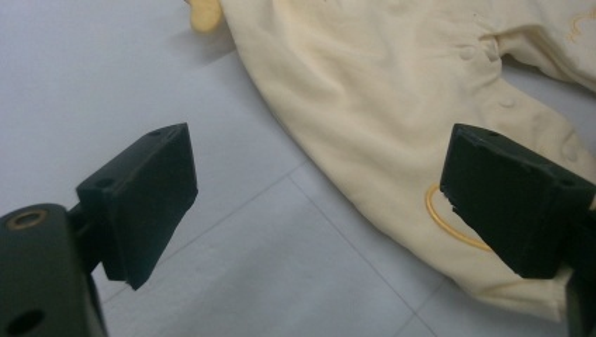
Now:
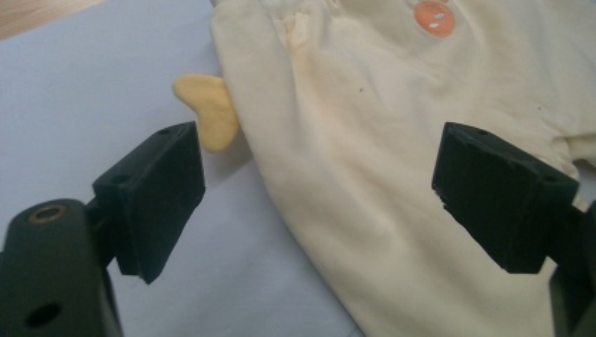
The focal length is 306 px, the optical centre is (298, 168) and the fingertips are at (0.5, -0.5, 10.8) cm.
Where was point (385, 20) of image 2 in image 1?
out of view
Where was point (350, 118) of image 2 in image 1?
[316, 20]
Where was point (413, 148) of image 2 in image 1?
[363, 38]
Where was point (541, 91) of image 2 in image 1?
[478, 3]
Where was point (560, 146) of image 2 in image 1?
[488, 40]
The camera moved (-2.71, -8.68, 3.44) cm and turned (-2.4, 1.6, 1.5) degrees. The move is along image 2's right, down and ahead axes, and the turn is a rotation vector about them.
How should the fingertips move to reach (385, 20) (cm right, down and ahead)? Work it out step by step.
Match in image 1: out of view, so can't triangulate
Depth: about 22.2 cm
Right of the camera: about 6.4 cm
Down from the camera: about -10.9 cm
Offset = (right, down, depth) - fingertips = (6.4, -10.9, 22.2) - (0.5, -0.5, 10.8) = (5.9, -10.4, 11.4) cm
Between the fingers? no
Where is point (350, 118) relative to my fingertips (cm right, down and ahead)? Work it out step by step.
Match in image 1: (316, 20)
Lens distortion: small
Corrected for the turn = (316, 20) rotated by (2.4, -1.6, -1.5) degrees = (304, 4)
Disparity in y = 4 - 118 = -114 px
Pixels from centre = 4 - 168 = -164 px
Depth = (focal length * move down - pixels from centre * move ahead) / disparity = (306 * (-8.68) - (-164) * 3.44) / (-114) = (-2656.08 - (-564.16)) / (-114) = -2091.92 / (-114) = 18.4 cm
Right of the camera = (x - centre x) * depth / focal length = (350 - 298) * 18.4 / 306 = 3.1 cm
Down from the camera = (y - centre y) * depth / focal length = (118 - 168) * 18.4 / 306 = -3.0 cm
Offset = (right, down, depth) - fingertips = (3.1, -3.0, 18.4) - (0.5, -0.5, 10.8) = (2.6, -2.5, 7.6) cm
Between the fingers? no
